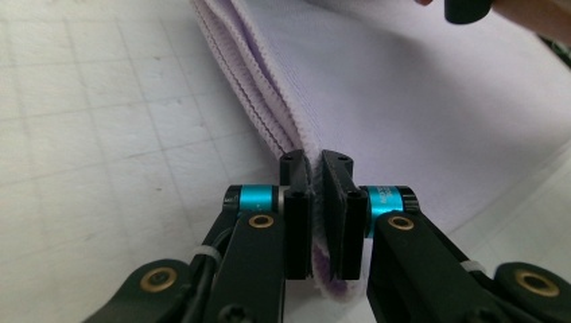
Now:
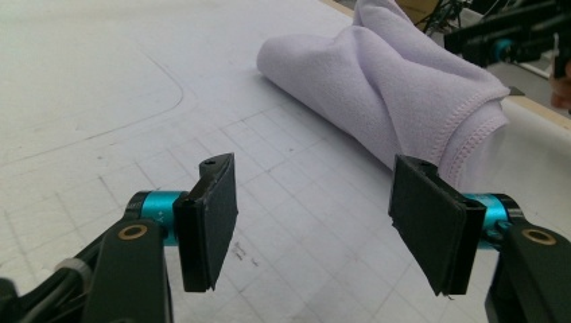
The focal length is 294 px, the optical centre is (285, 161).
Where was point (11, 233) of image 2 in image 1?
[165, 37]
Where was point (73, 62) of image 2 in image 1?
out of view
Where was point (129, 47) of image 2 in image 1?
out of view
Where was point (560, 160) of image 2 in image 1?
out of view
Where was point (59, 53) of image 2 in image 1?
out of view
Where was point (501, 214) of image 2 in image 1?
on the gripper
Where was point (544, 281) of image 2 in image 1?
on the gripper
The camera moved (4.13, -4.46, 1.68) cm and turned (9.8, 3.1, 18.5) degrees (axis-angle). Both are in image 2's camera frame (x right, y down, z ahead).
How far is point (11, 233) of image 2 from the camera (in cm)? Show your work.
Same point in image 1: (165, 37)
Lens distortion: small
Without the rotation = (165, 37) rotated by (-9.8, -3.1, -18.5) degrees = (127, 135)
Shift in x = 127 - 11 = 116 px
Pixels from centre = 127 - 285 = -158 px
Depth = (focal length × move right - pixels from centre × move ahead) / shift = (294 × 4.13 - (-158) × 1.68) / 116 = (1214.22 - (-265.44)) / 116 = 1479.66 / 116 = 12.8 cm
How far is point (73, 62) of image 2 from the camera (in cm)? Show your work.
Same point in image 1: out of view, so can't triangulate
Estimated depth ≈ 22.0 cm
